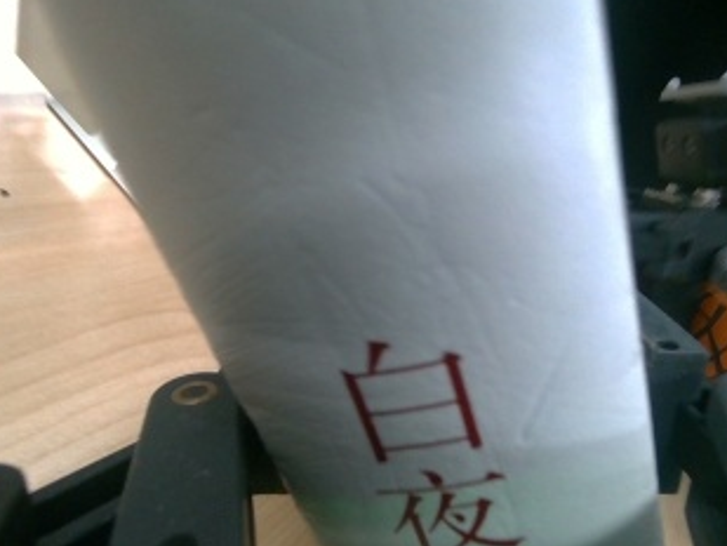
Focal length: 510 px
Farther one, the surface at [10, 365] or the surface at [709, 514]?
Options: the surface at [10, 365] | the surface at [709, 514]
the surface at [10, 365]
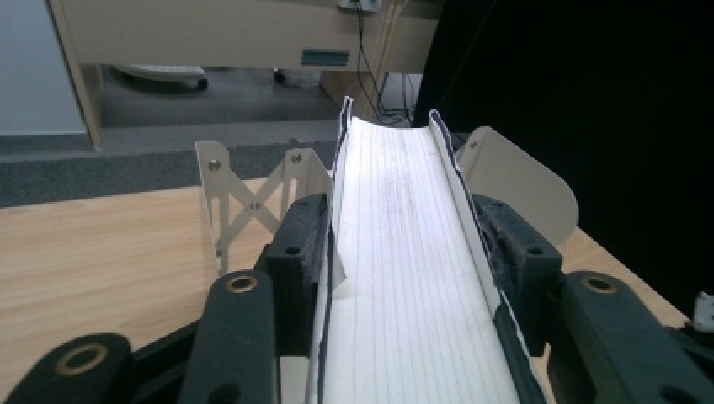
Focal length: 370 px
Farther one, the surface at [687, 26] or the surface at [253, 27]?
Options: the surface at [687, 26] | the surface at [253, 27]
the surface at [253, 27]
